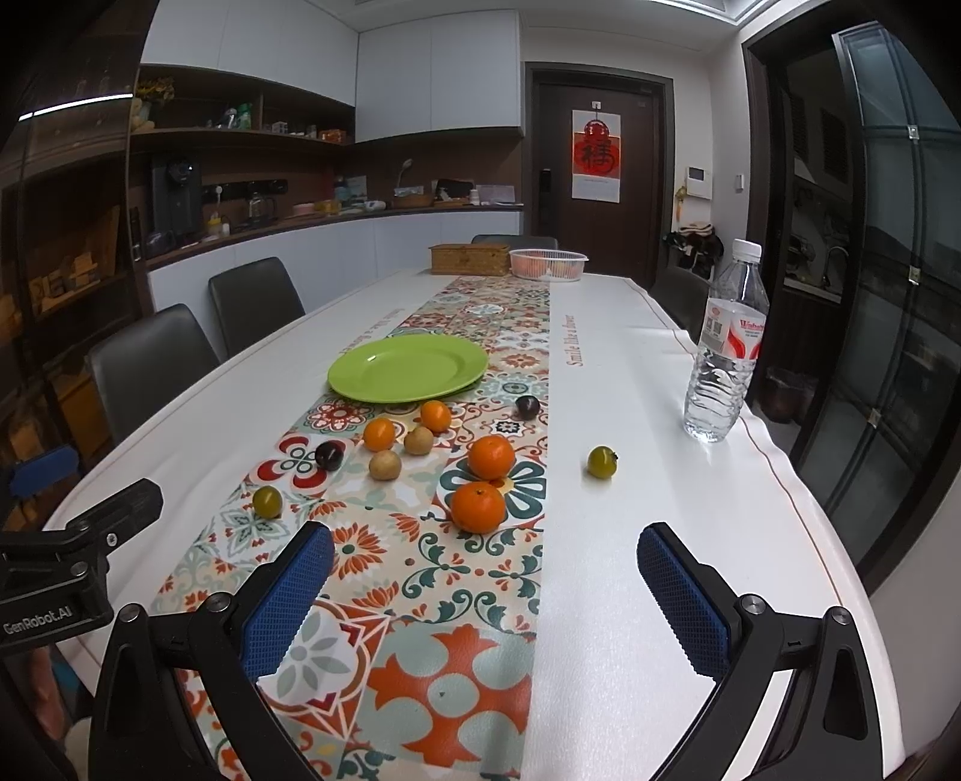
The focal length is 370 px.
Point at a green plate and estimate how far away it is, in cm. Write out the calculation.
Position in the image: (415, 367)
Endpoints: (328, 379), (487, 356)
Span in the image = √((487 − 328)² + (379 − 356)²) = 161 px
True span ≈ 21.9 cm
Depth = focal length × true span / span in the image = 370 × 21.9 / 161 = 50.3 cm
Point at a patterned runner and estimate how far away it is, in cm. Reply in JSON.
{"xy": [405, 671], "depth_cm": 17.4}
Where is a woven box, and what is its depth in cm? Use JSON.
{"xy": [448, 259], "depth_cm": 116.2}
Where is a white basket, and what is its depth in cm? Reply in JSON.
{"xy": [528, 264], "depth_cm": 110.2}
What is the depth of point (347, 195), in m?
2.156
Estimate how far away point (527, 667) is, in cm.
17.9
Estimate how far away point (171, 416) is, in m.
0.417
